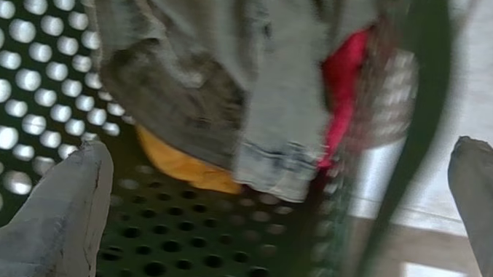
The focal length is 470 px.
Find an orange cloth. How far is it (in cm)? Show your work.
Pixel: (173, 163)
Opposite edges: (140, 144), (238, 193)
Apparent size = √((238 − 140)² + (193 − 144)²) = 110 px
Actual size ≈ 11.2 cm
Distance = focal length × actual size / apparent size = 470 × 11.2 / 110 = 47.9 cm
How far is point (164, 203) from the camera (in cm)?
44.3
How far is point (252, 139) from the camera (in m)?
0.377
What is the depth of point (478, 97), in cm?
45.5
